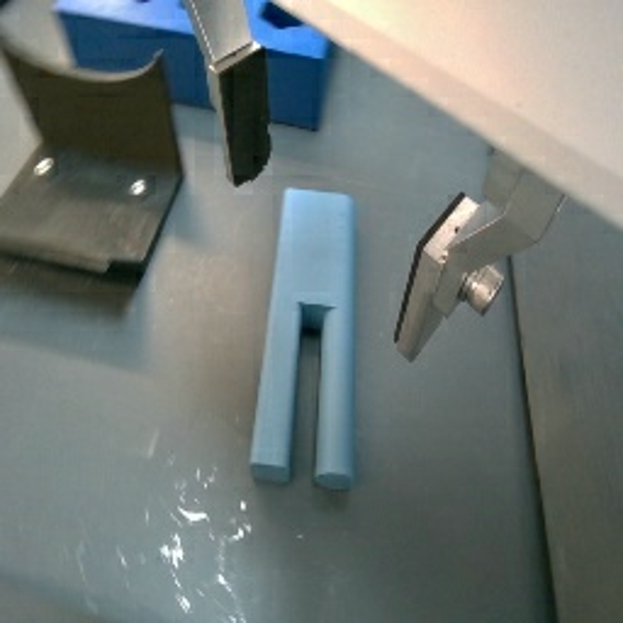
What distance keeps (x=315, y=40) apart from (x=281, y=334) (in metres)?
0.196

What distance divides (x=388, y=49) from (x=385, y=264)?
19.7 centimetres

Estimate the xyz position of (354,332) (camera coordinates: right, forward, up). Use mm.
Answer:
(30, 226, -9)

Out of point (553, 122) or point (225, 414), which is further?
point (225, 414)

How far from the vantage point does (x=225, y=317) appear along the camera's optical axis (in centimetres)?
24.4

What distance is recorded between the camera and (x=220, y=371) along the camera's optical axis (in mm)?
227

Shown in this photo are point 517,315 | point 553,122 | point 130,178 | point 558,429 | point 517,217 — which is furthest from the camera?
point 130,178

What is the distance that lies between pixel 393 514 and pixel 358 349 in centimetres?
7.5

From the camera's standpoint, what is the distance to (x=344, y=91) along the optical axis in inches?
14.26

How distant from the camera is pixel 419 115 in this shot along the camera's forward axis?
1.149ft

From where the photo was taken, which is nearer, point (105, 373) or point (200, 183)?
point (105, 373)

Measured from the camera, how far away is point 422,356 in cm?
23.7

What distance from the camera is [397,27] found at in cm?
7.4

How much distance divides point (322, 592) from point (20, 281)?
24.0 cm

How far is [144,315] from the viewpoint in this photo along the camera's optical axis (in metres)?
0.242

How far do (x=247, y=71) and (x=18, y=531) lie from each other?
0.195 meters

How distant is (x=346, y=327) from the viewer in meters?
0.222

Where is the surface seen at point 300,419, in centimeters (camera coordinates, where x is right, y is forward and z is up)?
(-0.2, 21.6, -4.6)

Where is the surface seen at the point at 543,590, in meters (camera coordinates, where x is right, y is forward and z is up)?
(0.116, 0.182, -0.102)

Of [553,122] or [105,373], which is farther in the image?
[105,373]

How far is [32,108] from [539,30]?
0.334m

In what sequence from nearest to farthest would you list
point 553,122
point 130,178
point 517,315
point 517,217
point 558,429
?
point 553,122, point 517,217, point 558,429, point 517,315, point 130,178

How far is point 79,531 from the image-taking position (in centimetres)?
18.5
